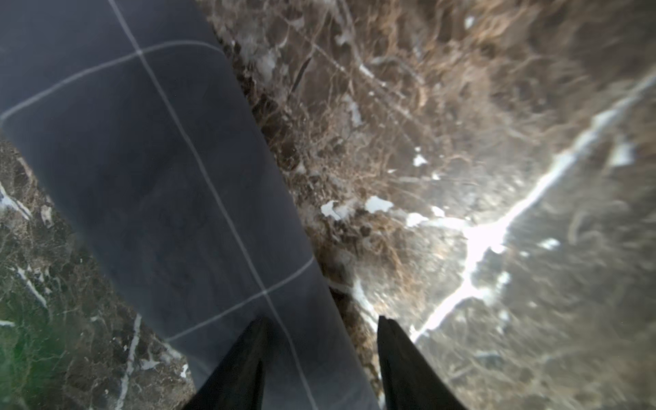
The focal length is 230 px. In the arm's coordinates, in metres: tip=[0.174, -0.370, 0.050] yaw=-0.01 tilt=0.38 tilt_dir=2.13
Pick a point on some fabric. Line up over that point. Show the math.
Fabric: pixel (128, 123)
Where the gripper would land: (328, 318)
Offset right in the picture: about -0.070 m
Offset up in the picture: about 0.078 m
Picture right, in the arm's axes = (cos(yaw), sin(yaw)) = (cos(-0.01), sin(-0.01)) = (1.000, -0.010)
Picture up, in the arm's axes = (-sin(yaw), cos(yaw)) = (0.010, 1.000)
Move = offset right * picture right + offset up * picture up = -0.070 * (1.000, -0.010) + 0.078 * (0.010, 1.000) = (-0.069, 0.079) m
Target = tip + move = (0.174, -0.370) + (-0.069, 0.079) = (0.105, -0.291) m
Distance to move = sqrt((-0.069)^2 + 0.079^2) = 0.105 m
Lined up to begin with (within 0.02 m)? 0.105 >= 0.02, so no
